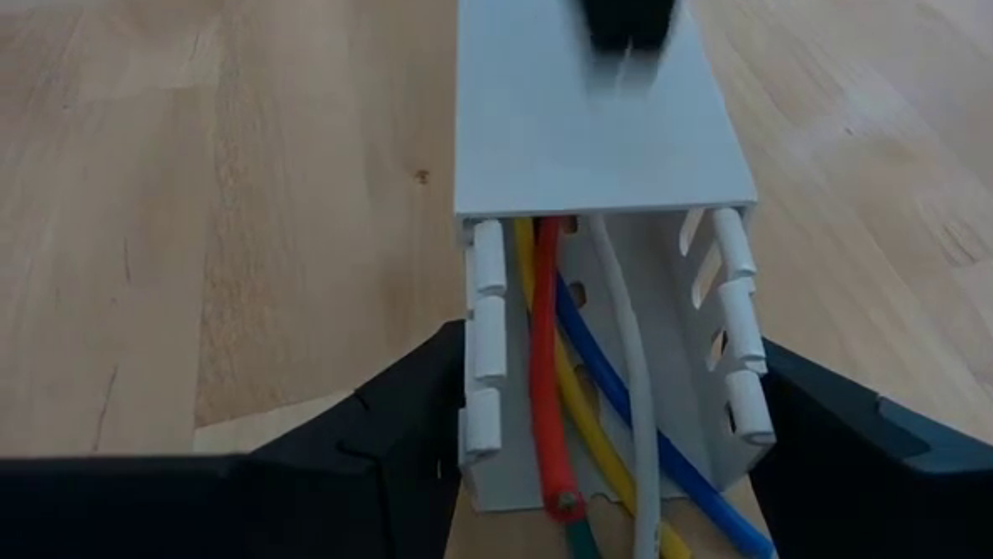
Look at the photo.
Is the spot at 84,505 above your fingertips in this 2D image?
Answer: No.
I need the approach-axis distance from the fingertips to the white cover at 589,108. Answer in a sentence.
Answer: The remaining forward travel before the fingers are even with the white cover at 589,108 is 0.6 centimetres.
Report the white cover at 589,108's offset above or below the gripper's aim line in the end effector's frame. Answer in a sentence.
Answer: The gripper's vertical error to the white cover at 589,108, expressed in its own frame, is 4.6 centimetres up.
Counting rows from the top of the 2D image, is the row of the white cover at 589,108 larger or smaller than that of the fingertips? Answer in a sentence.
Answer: The row number is smaller for the white cover at 589,108.
